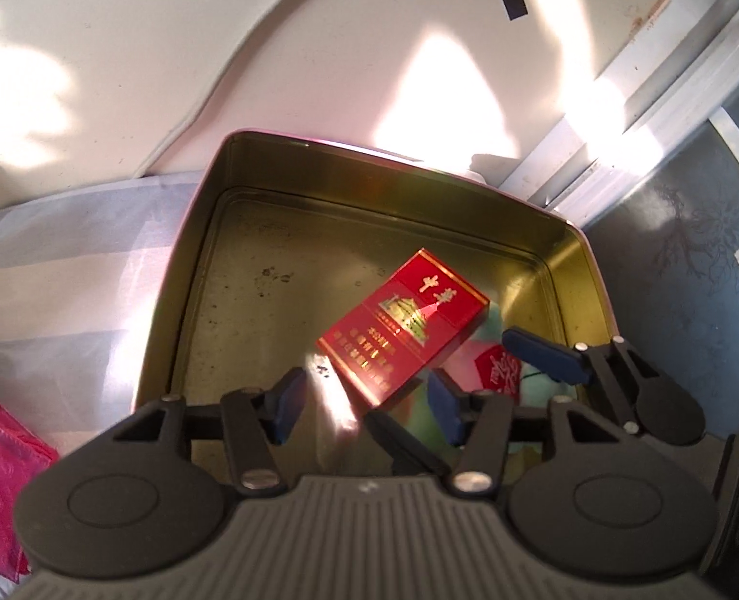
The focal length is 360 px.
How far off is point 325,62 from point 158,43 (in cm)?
11.5

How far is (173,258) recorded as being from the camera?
0.147 meters

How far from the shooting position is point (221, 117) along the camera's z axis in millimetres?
221

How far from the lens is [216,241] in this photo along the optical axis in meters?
0.228

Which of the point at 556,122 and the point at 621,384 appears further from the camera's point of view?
the point at 556,122

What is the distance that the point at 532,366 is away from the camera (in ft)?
0.656

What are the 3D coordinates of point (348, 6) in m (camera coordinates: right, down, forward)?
(-0.012, -0.184, 0.170)

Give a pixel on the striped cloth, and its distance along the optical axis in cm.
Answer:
(71,272), 18.4 cm

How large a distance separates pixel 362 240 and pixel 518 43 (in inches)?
8.64

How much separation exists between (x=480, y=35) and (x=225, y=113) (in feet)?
0.666

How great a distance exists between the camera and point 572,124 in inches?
12.84

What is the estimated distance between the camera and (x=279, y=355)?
0.213 metres

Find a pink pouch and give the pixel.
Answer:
(14,444)

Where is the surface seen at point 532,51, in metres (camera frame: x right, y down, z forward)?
(0.144, -0.217, 0.234)

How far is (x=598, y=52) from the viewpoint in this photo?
240mm

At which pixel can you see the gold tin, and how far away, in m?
(288,155), 0.223 m

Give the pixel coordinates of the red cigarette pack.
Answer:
[404,326]

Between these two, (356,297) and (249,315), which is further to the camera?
(356,297)

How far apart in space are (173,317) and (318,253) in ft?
0.385

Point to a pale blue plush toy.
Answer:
(490, 320)

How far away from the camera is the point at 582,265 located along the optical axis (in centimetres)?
28.0

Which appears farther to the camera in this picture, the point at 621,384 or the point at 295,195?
the point at 295,195
